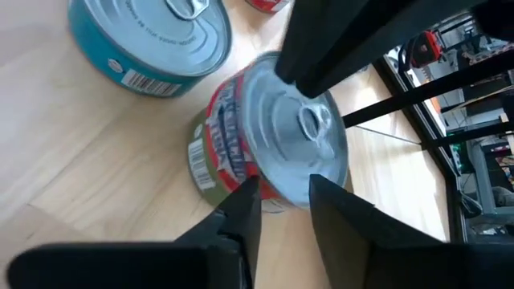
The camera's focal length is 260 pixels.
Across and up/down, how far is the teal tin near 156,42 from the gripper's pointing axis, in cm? Go 6.2 centimeters to the left and 5.8 centimeters up.
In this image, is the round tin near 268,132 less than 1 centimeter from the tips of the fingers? No
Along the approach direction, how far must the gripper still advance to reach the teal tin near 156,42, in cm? Still 4.9 centimeters.
